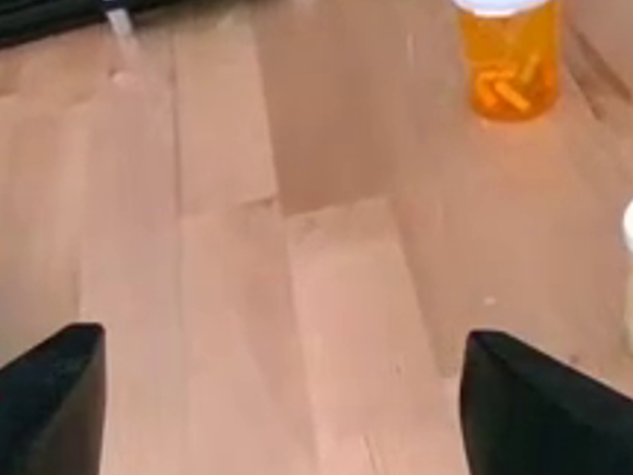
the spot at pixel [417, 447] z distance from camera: 13.1 inches
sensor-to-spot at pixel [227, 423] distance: 13.8 inches
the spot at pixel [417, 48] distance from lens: 19.2 inches
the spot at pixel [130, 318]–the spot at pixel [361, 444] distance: 4.7 inches
